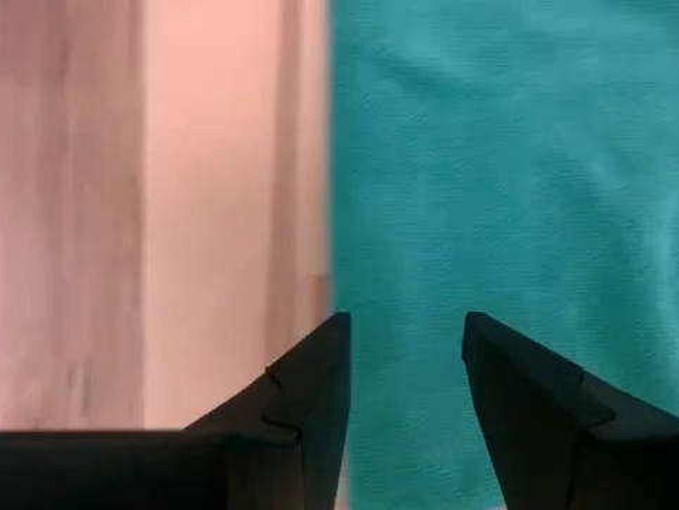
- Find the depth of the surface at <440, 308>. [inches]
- About 4.9 inches
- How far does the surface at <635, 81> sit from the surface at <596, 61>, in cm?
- About 1.2 centimeters
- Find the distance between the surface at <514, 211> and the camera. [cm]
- About 12.2 centimeters
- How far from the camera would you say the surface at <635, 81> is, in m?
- About 0.118 meters
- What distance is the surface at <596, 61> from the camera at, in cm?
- About 11.9 centimeters
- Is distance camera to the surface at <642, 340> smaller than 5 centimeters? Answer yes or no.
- No
